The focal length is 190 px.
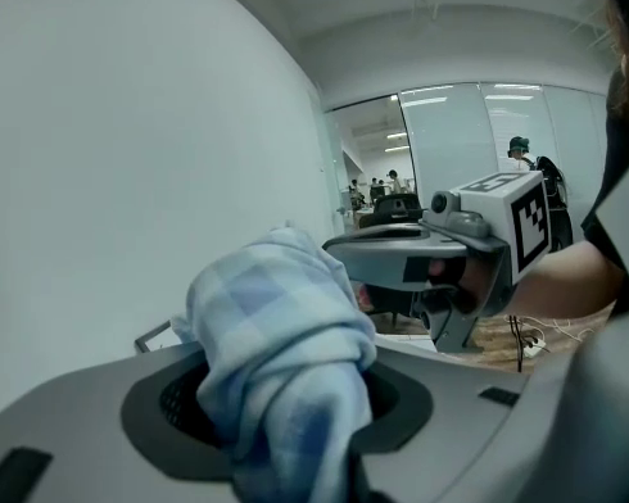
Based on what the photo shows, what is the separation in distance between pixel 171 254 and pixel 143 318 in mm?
175

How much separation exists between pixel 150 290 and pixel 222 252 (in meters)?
0.26

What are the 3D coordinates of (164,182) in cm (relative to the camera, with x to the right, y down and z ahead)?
(-37.6, -17.9, 38.5)

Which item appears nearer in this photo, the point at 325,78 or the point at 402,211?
the point at 402,211

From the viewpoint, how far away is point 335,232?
6.840 ft

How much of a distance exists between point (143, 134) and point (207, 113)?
270 mm

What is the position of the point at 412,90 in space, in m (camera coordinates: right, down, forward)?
(1.367, -2.051, 2.002)

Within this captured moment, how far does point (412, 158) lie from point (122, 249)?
114.86 inches

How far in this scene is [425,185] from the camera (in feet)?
7.84

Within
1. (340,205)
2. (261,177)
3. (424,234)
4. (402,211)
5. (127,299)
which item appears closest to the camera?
(424,234)

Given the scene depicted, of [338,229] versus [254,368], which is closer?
[254,368]

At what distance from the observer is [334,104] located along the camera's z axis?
7.468ft

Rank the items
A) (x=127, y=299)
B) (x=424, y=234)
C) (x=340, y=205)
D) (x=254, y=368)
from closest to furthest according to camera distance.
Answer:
(x=254, y=368), (x=424, y=234), (x=127, y=299), (x=340, y=205)

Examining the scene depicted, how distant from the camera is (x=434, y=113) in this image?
205.1 centimetres

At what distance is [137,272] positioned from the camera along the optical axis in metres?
0.32

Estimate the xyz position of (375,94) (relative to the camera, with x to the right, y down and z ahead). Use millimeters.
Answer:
(884, -2045, 2127)

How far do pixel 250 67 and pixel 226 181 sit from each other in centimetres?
72.3

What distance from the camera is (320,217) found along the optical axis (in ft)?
5.28

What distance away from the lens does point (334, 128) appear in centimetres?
219.4

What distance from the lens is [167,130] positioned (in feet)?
1.23

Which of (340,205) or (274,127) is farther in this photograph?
(340,205)

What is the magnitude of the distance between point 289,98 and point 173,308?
148.2cm

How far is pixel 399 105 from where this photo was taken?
7.025 ft
